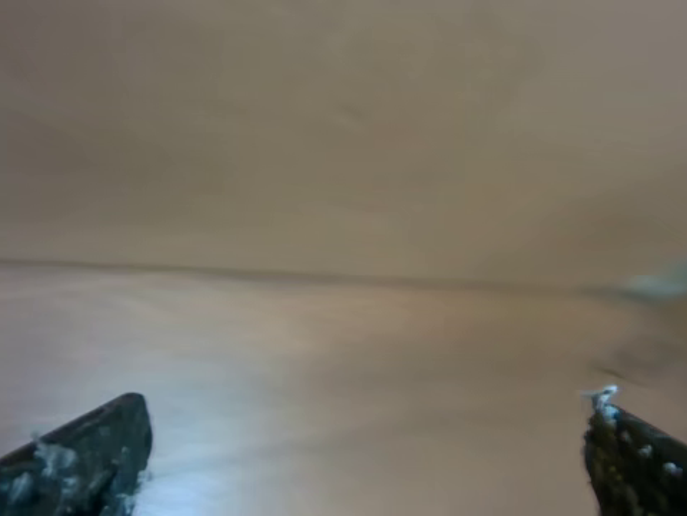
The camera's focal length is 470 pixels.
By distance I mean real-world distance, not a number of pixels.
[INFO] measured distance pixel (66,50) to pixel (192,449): 291 mm
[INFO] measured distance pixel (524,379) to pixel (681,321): 463 mm
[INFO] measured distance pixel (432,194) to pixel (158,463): 308 mm
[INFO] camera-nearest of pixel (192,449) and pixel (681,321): Pixel (192,449)
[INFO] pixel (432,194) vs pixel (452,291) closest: Pixel (432,194)
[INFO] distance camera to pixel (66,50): 227 mm
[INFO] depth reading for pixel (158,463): 360 mm
